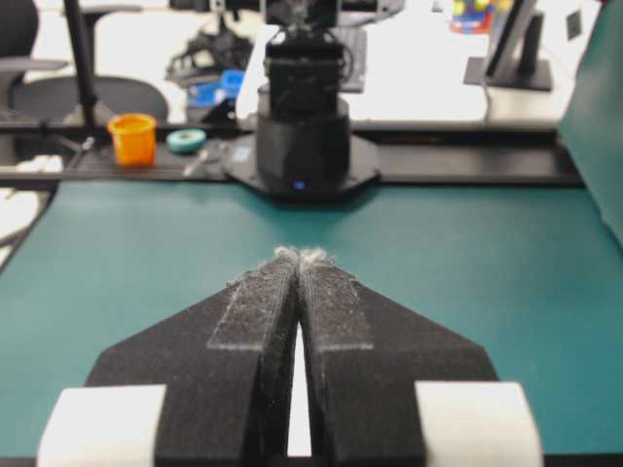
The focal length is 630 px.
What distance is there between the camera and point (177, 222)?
73.4cm

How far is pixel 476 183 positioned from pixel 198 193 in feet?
1.20

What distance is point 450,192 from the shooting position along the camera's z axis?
82.6 centimetres

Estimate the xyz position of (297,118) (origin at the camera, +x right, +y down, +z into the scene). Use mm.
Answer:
(-12, -143, 728)

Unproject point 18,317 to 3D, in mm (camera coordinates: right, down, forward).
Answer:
(-265, 69, 579)

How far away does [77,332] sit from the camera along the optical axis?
22.25 inches

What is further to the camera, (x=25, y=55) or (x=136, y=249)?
(x=25, y=55)

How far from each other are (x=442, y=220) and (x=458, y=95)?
1.651ft

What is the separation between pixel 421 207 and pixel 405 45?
812 millimetres

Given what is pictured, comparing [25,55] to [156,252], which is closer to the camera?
[156,252]

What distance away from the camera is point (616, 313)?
2.015 ft

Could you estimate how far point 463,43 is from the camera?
60.01 inches

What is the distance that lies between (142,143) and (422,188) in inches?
14.77

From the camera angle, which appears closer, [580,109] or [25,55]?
[580,109]

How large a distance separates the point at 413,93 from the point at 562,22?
0.61m

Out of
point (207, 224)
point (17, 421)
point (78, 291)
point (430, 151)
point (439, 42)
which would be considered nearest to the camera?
point (17, 421)

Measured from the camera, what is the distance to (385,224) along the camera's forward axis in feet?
2.46

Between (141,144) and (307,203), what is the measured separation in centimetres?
23.9

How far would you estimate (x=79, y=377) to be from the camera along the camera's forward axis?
0.52 metres

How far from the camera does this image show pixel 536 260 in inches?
27.29

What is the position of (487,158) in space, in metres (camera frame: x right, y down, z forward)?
(0.258, -0.121, 0.908)

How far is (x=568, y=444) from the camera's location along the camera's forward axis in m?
0.47

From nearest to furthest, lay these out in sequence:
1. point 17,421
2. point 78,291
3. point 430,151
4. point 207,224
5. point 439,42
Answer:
point 17,421, point 78,291, point 207,224, point 430,151, point 439,42
